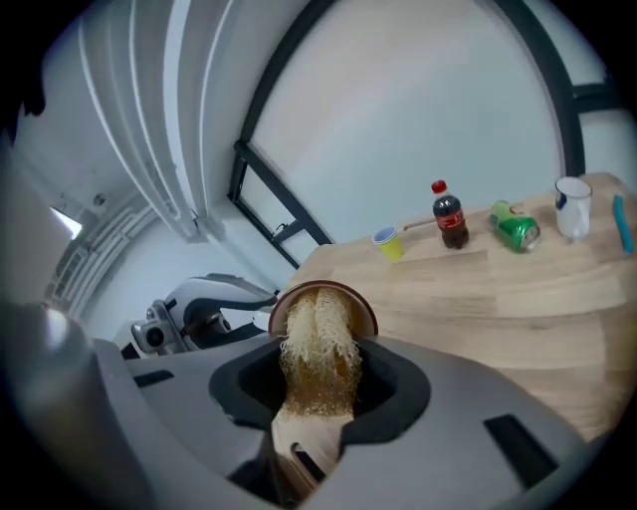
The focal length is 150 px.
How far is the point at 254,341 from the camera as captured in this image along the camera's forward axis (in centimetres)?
7.9

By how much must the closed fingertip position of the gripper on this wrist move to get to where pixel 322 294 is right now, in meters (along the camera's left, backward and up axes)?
(-0.009, -0.003, 0.025)

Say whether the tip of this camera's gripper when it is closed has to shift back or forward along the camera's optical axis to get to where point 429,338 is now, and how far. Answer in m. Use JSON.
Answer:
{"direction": "forward", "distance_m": 0.099}

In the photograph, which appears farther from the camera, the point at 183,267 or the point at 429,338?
the point at 183,267

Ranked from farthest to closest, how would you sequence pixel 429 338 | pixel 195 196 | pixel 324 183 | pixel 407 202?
pixel 195 196 > pixel 324 183 > pixel 407 202 > pixel 429 338

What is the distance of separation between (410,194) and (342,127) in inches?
19.87

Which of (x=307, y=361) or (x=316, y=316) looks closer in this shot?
(x=307, y=361)

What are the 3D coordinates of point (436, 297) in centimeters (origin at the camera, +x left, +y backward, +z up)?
(-22.8, -24.8, -8.1)

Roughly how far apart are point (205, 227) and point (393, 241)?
2.655 m

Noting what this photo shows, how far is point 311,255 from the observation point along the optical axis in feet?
3.168

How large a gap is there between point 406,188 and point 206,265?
286.3 centimetres

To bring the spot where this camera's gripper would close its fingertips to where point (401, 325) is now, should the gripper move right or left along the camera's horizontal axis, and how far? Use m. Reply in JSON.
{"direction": "right", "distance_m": 0.167}

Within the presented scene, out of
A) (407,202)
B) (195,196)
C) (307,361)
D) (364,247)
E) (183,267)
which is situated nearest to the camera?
(307,361)

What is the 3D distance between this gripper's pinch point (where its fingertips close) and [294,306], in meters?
0.020

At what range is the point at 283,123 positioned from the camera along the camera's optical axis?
757 mm

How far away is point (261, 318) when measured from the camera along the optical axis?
11.9cm

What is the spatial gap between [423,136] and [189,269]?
3.162m

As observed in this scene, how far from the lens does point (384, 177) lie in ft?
2.380

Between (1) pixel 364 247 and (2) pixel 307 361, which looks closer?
(2) pixel 307 361

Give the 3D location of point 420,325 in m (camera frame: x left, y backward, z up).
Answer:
(-0.184, -0.234, -0.127)

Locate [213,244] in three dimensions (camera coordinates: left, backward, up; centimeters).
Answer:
(181.4, -223.1, 19.9)

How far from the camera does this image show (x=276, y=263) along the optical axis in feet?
6.708

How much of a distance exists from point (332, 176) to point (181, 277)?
276.3 centimetres

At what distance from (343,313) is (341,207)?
103.3 cm

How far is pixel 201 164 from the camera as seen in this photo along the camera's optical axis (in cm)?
98.5

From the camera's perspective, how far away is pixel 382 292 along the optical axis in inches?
14.20

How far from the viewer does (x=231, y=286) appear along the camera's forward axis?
12.0 centimetres
